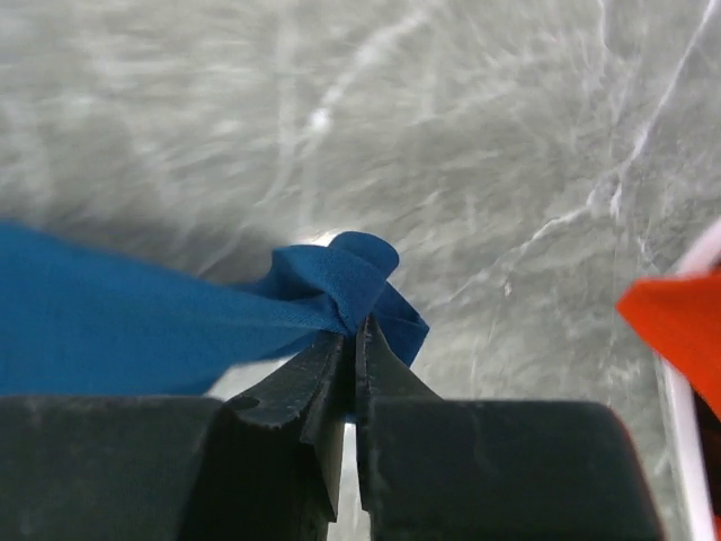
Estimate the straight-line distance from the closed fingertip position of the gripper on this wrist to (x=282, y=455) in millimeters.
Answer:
100

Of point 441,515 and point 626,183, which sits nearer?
point 441,515

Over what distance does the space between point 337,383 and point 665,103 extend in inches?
12.28

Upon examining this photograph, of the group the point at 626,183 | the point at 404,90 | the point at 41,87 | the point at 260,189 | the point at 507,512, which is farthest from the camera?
the point at 41,87

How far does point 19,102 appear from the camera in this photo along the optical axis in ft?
1.290

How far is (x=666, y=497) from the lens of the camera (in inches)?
11.54

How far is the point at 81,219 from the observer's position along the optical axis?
0.383m

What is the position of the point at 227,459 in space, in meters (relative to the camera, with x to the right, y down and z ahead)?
(-0.011, 0.015, 0.035)

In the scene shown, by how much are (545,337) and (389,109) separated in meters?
0.197

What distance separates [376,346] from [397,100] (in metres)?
0.257

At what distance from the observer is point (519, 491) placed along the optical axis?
0.096ft

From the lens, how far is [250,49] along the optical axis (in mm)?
346

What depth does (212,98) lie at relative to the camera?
0.354m

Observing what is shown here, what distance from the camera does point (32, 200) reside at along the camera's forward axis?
15.48 inches

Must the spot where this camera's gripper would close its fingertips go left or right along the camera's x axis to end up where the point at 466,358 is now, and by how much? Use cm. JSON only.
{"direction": "right", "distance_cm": 7.5}

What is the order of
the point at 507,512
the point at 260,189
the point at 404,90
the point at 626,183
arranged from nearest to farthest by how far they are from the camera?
the point at 507,512 < the point at 626,183 < the point at 404,90 < the point at 260,189

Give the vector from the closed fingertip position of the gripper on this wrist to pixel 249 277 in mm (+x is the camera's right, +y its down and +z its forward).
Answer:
(-90, -11, 201)

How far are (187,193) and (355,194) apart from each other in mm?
141

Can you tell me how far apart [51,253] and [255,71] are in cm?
20.0

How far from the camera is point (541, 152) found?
304mm

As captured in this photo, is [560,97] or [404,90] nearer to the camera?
[560,97]

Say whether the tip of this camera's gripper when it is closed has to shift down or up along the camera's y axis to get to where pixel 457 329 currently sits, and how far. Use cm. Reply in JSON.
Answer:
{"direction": "down", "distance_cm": 2.5}

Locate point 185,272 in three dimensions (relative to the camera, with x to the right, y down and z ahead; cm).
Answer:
(-15.2, 0.3, 36.3)

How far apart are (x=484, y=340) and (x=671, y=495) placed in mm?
158

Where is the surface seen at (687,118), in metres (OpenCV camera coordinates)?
(0.207, -0.097, 0.285)

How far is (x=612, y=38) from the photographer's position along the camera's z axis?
0.293 m

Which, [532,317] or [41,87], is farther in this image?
[41,87]
